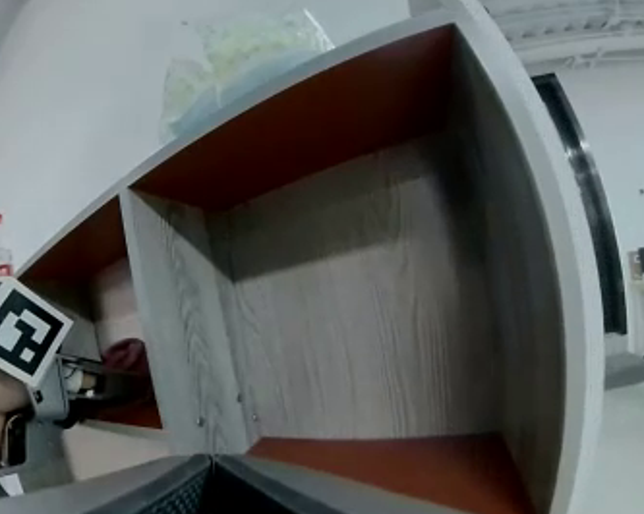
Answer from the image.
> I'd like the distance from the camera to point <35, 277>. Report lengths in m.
around 0.293 metres
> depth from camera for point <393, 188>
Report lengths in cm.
around 27.9 centimetres
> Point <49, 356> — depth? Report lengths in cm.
around 14.5 centimetres
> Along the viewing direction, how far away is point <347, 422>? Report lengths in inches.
around 10.8 inches
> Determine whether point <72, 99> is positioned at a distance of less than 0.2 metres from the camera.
no
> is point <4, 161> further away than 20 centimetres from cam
yes
